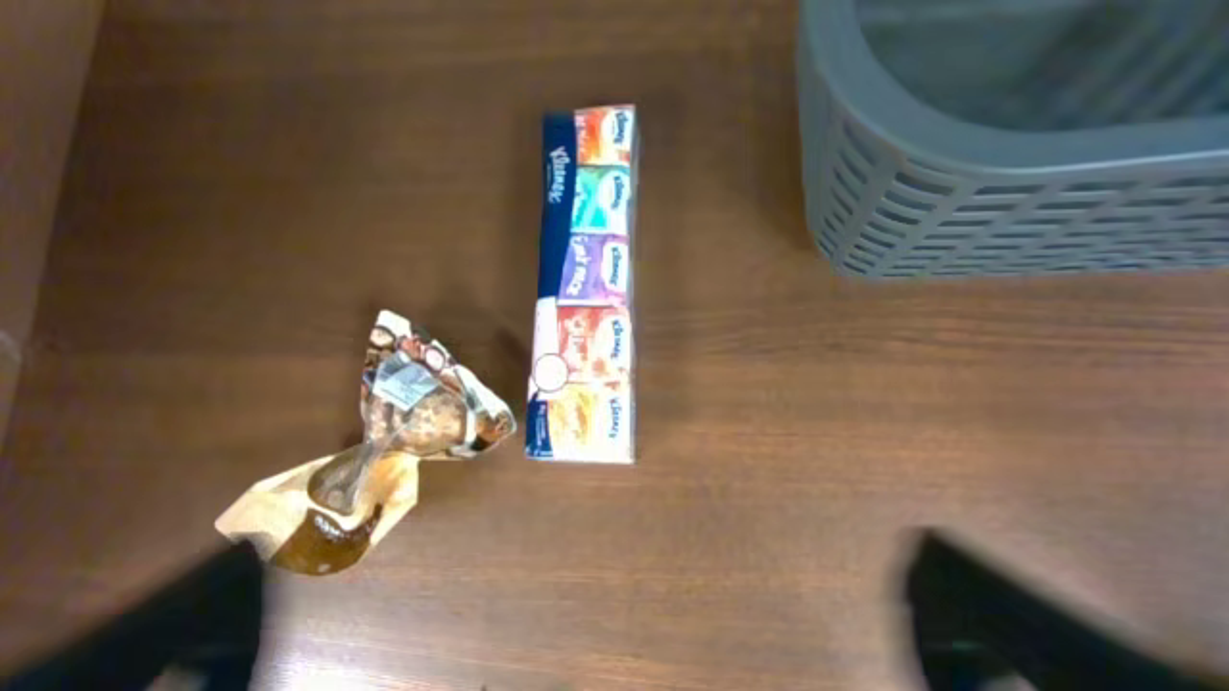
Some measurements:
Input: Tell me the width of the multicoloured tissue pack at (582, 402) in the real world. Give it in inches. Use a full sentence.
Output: The physical width of the multicoloured tissue pack at (582, 402) comes out to 2.6 in.
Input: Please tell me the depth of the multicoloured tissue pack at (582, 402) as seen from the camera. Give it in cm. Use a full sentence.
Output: The camera is separated from the multicoloured tissue pack at (582, 402) by 43.4 cm.
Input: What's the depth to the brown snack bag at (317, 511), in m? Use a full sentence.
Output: In camera coordinates, the brown snack bag at (317, 511) has a depth of 0.451 m.
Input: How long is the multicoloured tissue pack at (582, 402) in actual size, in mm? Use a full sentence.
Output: The longest measurement of the multicoloured tissue pack at (582, 402) is around 265 mm.
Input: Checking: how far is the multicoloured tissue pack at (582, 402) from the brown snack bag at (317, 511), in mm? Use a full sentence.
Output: The actual distance between the multicoloured tissue pack at (582, 402) and the brown snack bag at (317, 511) is close to 211 mm.
